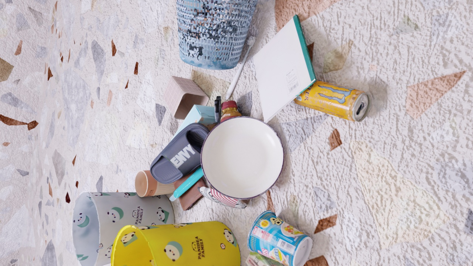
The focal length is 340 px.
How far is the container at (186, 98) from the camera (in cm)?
99.8
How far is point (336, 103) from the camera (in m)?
0.63
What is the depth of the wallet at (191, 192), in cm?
100.9
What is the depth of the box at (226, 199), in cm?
87.4
